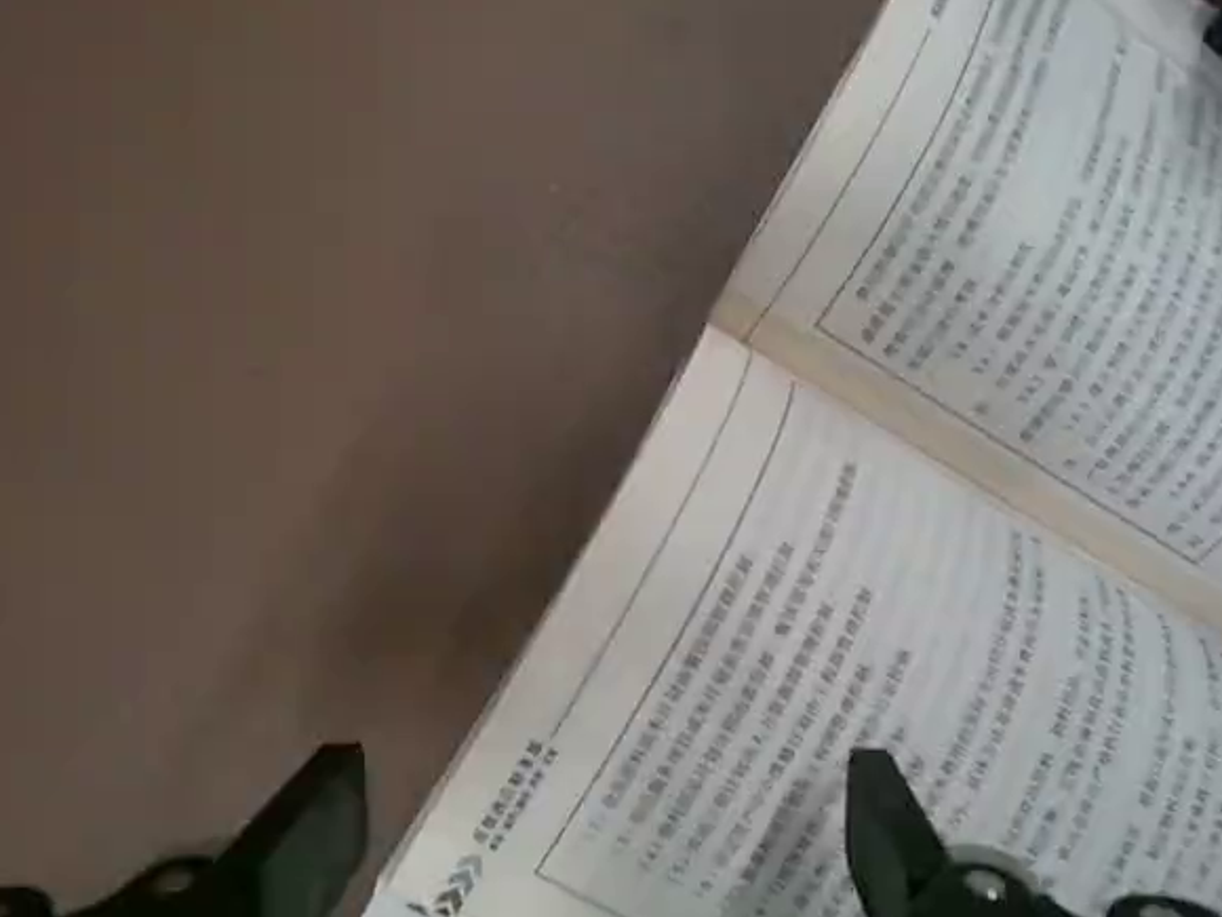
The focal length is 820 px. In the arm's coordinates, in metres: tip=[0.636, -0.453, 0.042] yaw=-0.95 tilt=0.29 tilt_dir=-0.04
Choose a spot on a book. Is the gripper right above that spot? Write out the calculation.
Book: pixel (972, 498)
Going straight down, the gripper lands at: (607, 752)
Gap right in the picture ≈ 0.089 m
Gap up in the picture ≈ 0.053 m
Picture right, in the arm's axes = (cos(yaw), sin(yaw)) = (cos(-0.95), sin(-0.95)) = (0.582, -0.813)
Picture up, in the arm's axes = (-sin(yaw), cos(yaw)) = (0.813, 0.582)
Move = gap right · picture right + gap up · picture up = 0.089 · (0.582, -0.813) + 0.053 · (0.813, 0.582) = (0.095, -0.042) m
New position = tip + move = (0.636, -0.453) + (0.095, -0.042) = (0.731, -0.495) m
Distance to move = √(0.095² + (-0.042)²) = 0.104 m
Lined up (within 0.02 m)? 0.104 ≥ 0.02, so no
